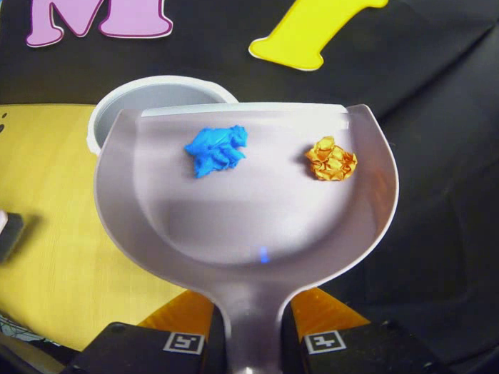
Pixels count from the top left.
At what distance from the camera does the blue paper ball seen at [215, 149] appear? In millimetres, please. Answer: About 176 millimetres
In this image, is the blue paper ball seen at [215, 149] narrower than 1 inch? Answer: No
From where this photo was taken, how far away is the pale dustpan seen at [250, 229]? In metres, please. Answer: About 0.167 metres
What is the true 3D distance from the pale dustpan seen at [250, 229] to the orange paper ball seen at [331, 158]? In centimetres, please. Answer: About 8.8 centimetres
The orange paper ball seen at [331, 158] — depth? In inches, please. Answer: About 6.8 inches
